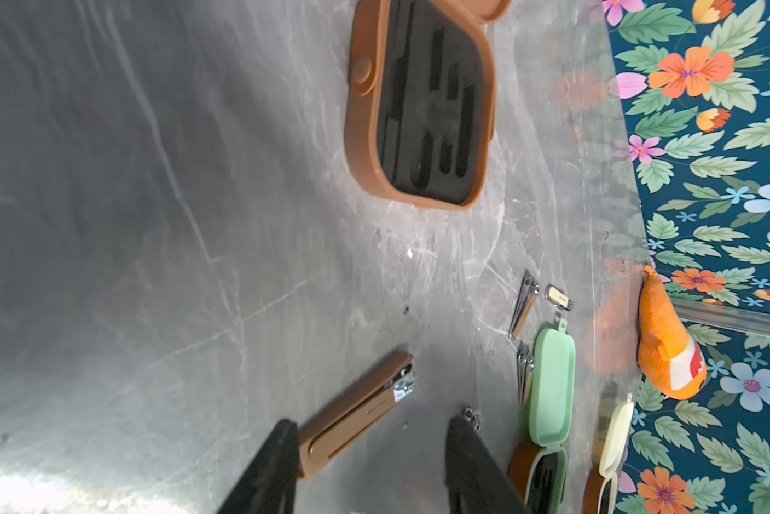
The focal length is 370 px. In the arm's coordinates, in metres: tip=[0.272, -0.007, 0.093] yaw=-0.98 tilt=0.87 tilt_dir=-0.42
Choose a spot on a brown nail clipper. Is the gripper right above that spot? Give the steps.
Brown nail clipper: at (357, 410)
Spot straight below the gripper: (239, 351)
Offset right in the image ~ 0.057 m
Offset up in the image ~ -0.042 m
Image right, in the arm's axes = (cos(yaw), sin(yaw)) = (cos(-0.98), sin(-0.98)) = (0.557, -0.830)
Image up, in the arm's axes = (-sin(yaw), cos(yaw)) = (0.830, 0.557)
Move = offset right * image right + offset up * image up = 0.057 * (0.557, -0.830) + (-0.042) * (0.830, 0.557) = (-0.003, -0.071) m
Goal = tip + move = (0.272, -0.007) + (-0.003, -0.071) = (0.269, -0.078) m
Length of the move = sqrt((-0.003)**2 + (-0.071)**2) = 0.071 m
Lined up (within 0.02 m)? 0.071 >= 0.02, so no
